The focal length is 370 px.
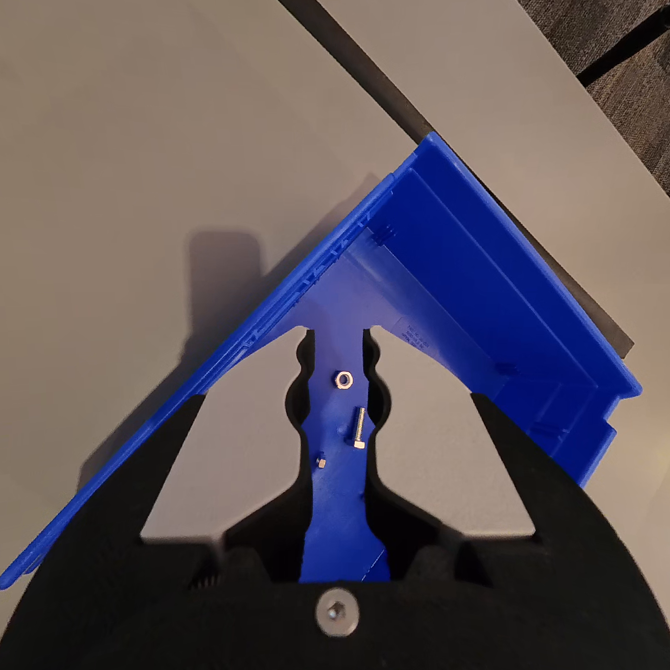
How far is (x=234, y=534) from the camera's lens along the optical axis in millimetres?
63

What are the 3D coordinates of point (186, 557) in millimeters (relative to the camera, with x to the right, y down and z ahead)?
(-24, 36, 59)

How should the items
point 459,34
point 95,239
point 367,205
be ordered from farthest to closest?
point 459,34, point 95,239, point 367,205

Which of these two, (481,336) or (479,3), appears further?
(479,3)

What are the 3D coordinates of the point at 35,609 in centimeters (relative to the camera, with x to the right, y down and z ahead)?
(-4.3, 4.0, 5.3)

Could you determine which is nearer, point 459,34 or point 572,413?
point 572,413

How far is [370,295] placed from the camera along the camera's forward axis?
29.5cm

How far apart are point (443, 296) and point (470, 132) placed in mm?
151

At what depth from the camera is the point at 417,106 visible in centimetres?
31.7

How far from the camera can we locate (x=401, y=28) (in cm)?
31.5

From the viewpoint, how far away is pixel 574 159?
1.195ft

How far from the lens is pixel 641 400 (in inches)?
14.92

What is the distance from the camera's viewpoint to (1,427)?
0.743 ft

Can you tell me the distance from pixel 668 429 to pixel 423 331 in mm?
315

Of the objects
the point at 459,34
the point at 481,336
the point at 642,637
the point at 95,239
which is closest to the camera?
the point at 642,637

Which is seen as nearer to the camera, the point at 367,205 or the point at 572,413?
the point at 367,205

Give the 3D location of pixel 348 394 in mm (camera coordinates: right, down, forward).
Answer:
(11, 47, 287)

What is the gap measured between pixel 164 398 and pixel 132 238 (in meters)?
0.11

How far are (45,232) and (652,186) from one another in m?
0.54

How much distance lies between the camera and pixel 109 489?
71 millimetres

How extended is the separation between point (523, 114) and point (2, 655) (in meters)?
0.44

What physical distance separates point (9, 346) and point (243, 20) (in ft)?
0.89

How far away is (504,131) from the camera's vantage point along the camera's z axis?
13.45 inches
